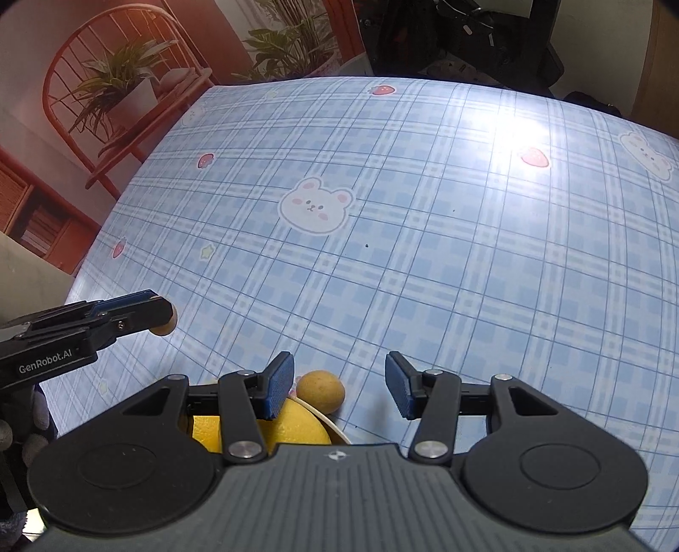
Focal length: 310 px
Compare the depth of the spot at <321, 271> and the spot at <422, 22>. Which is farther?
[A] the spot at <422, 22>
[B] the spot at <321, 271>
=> A
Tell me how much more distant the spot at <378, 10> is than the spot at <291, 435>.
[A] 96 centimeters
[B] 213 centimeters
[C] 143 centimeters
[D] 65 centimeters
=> D
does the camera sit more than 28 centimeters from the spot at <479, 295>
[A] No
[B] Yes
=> A
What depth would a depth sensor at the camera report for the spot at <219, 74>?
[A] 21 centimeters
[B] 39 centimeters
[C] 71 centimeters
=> C
